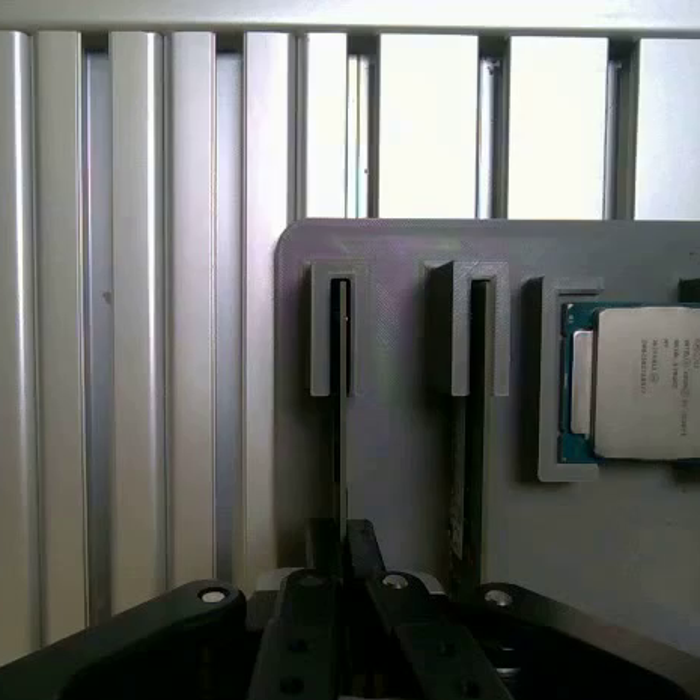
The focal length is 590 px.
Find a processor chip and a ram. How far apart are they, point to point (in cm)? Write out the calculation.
Processor chip: at (660, 383), depth ≈ 16.1 cm
Ram: at (342, 407), depth ≈ 15.3 cm
Offset in the image plane ≈ 8.8 cm
Depth offset = 16.1 − 15.3 = 0.8 cm
Distance = √(offset in the image plane² + depth offset²) = √(8.8² + 0.8²) = 8.8 cm
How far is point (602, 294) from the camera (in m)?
0.17
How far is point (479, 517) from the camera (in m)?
0.16
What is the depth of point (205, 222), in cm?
18.0
